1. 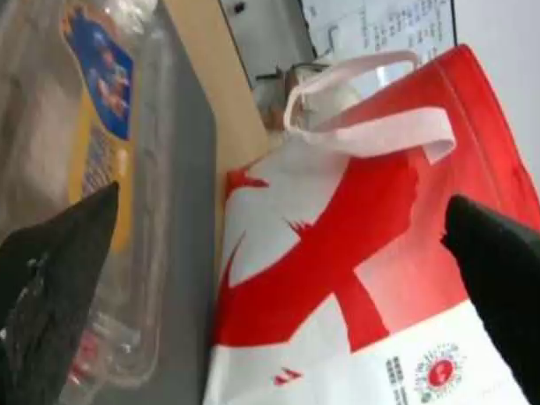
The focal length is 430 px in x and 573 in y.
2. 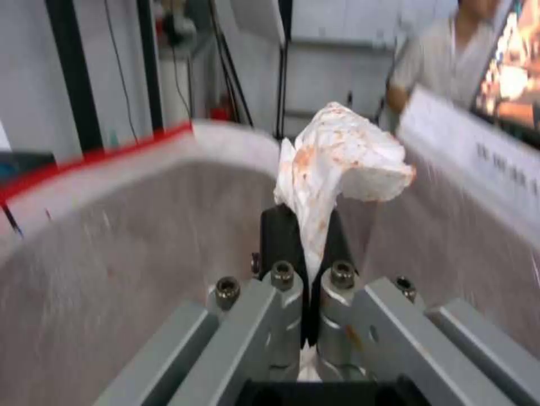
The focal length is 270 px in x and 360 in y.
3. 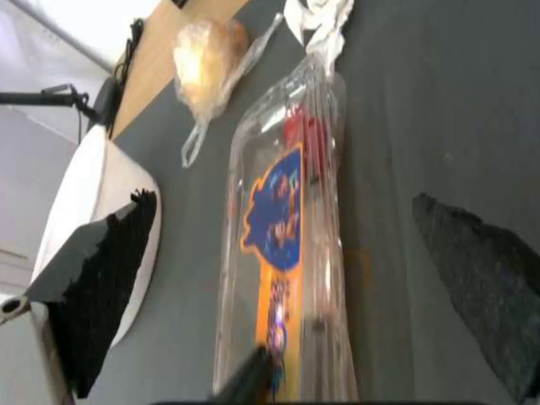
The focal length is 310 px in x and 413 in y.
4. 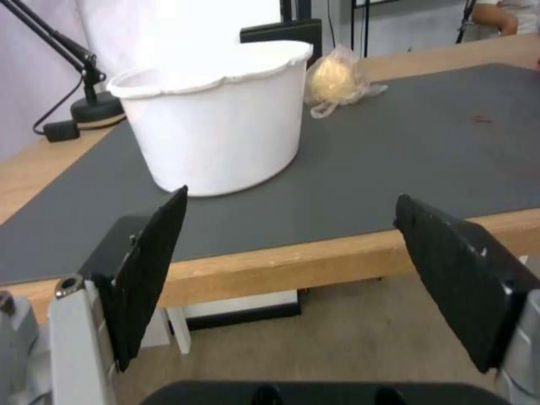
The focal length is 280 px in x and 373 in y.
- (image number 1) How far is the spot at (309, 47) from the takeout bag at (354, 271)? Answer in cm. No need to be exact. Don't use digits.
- three hundred fifty-seven centimetres
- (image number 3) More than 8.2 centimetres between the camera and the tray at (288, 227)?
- yes
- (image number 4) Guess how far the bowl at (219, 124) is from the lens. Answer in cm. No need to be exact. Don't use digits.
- twenty-four centimetres
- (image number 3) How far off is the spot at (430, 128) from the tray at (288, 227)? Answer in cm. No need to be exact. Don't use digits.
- ten centimetres
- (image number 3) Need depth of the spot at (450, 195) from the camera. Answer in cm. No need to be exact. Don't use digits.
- seventeen centimetres
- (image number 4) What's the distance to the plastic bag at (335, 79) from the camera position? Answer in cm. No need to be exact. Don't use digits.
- forty-five centimetres
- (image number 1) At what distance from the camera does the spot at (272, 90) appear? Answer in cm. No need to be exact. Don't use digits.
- two hundred seventy-nine centimetres
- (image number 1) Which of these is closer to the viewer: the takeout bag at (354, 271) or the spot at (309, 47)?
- the takeout bag at (354, 271)
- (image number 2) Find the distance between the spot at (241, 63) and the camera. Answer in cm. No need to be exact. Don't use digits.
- three hundred two centimetres
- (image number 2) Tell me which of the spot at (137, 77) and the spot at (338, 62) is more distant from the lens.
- the spot at (338, 62)
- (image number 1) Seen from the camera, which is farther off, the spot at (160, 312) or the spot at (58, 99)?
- the spot at (160, 312)
